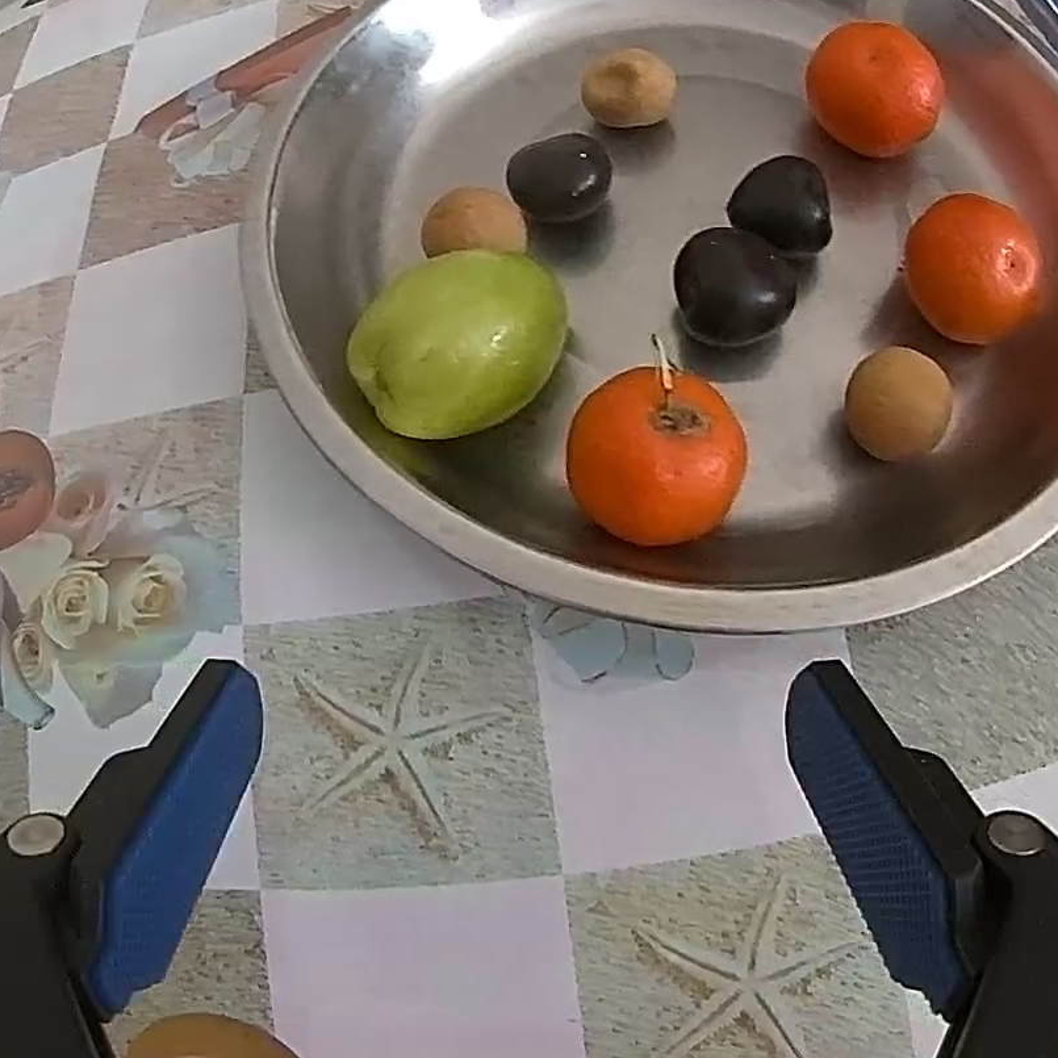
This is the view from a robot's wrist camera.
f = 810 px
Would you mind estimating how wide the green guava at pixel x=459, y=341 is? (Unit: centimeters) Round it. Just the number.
5
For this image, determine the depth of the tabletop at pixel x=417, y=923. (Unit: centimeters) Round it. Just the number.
15
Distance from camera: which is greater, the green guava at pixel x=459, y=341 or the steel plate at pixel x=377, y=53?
steel plate
